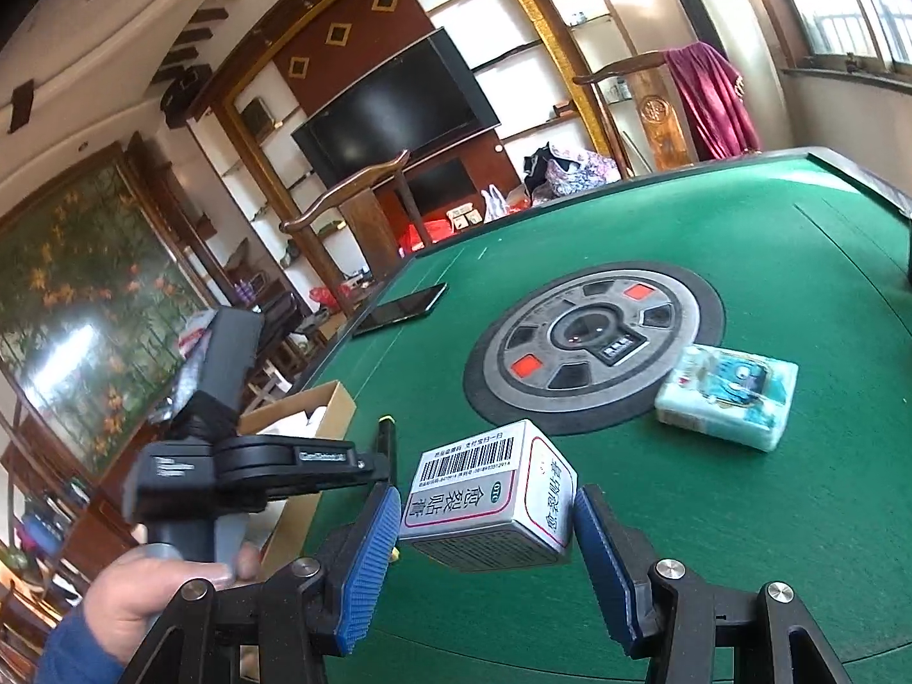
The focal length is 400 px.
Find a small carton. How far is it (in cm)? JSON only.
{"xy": [491, 505], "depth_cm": 9.8}
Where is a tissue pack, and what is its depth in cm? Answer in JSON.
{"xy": [728, 396], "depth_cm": 17.9}
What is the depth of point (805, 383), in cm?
17.5
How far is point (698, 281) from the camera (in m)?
0.292
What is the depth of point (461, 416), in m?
0.309
